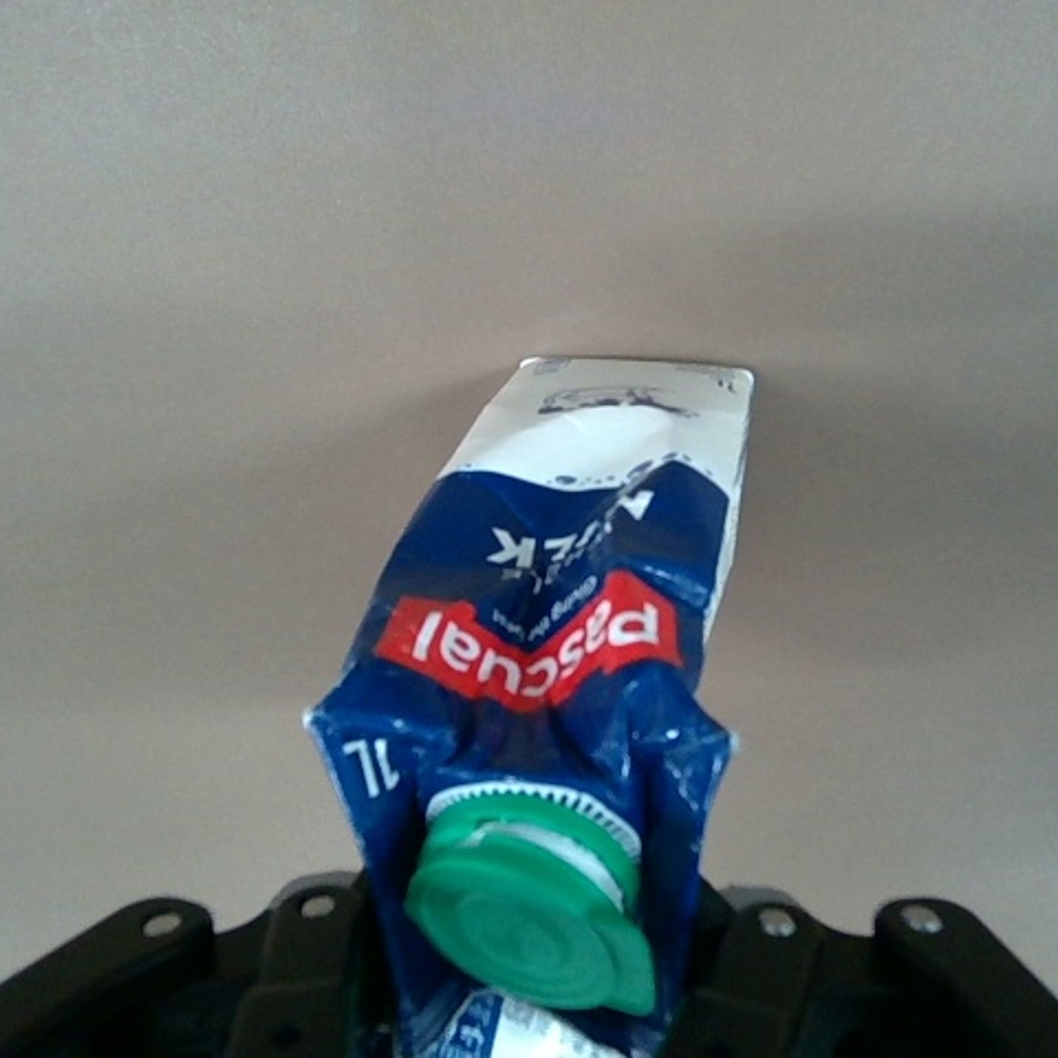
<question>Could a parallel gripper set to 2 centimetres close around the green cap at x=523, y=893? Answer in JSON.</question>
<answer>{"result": false}</answer>
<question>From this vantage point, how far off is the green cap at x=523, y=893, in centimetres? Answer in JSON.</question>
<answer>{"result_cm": 10.6}</answer>
